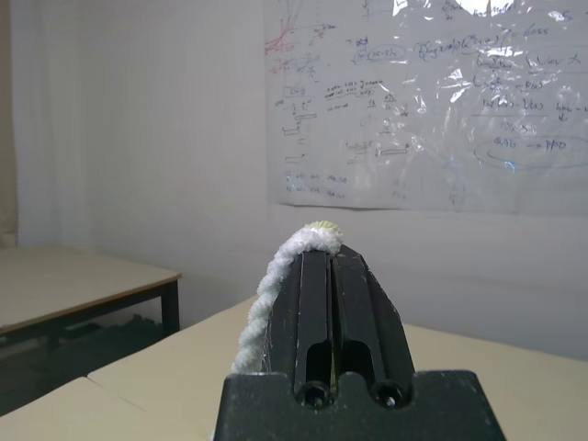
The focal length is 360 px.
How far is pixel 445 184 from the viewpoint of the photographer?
113.9 centimetres

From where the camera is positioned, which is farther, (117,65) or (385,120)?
(117,65)

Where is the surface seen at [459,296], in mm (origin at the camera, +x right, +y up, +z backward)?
(544, -239, -1165)

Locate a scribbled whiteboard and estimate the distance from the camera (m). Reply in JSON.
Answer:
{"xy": [432, 102], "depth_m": 1.124}

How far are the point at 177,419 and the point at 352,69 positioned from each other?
1.125 m

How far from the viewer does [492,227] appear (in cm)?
109.3

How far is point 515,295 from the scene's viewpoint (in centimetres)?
108.6

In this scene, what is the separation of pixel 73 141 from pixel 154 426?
2.002 metres

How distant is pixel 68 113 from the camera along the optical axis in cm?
205.9

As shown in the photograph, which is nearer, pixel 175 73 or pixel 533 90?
pixel 533 90

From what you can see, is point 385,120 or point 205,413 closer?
point 205,413

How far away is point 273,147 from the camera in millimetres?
1427

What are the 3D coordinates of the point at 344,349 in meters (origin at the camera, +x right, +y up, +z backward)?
(0.012, -0.028, -0.079)

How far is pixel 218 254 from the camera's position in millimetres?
1673

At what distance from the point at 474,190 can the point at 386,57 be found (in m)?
0.508

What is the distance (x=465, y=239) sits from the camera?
1.136 m

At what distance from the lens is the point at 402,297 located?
1.255 metres

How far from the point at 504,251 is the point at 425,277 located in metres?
0.247
